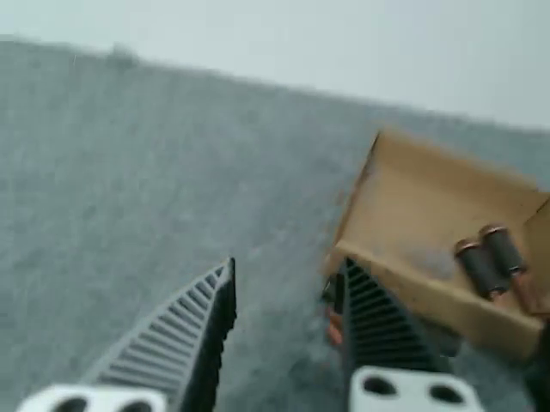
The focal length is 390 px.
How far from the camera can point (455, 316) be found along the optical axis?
23.8 cm

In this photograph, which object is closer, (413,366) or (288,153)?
(413,366)

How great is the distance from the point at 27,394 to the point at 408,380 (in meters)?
0.203

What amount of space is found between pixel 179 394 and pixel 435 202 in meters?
0.309

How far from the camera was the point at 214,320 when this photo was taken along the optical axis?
105 mm

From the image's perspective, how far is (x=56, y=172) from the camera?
0.302m

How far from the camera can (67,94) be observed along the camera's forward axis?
37.1 cm

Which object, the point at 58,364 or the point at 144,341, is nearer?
the point at 144,341

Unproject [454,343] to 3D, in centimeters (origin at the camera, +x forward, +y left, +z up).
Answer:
(23.7, -11.0, -8.2)

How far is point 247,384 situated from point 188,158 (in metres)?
0.193

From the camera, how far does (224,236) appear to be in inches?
11.00

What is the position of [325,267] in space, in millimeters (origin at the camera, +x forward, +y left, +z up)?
(264, -35, -40)

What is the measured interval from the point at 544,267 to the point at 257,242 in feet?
0.700

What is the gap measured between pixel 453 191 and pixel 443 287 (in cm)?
14.5

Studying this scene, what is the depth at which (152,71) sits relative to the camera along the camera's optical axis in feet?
1.357

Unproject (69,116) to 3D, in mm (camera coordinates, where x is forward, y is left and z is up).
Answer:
(350, 184, 84)

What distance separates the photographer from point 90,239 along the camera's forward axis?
0.867ft

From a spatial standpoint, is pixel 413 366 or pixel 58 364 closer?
pixel 413 366

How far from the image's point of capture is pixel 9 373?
20.0 cm

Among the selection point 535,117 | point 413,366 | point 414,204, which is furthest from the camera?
point 535,117

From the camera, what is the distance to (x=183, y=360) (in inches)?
3.40

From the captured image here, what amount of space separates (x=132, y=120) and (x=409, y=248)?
0.871ft

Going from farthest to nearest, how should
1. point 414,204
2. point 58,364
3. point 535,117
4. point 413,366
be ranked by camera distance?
point 535,117 > point 414,204 > point 58,364 > point 413,366
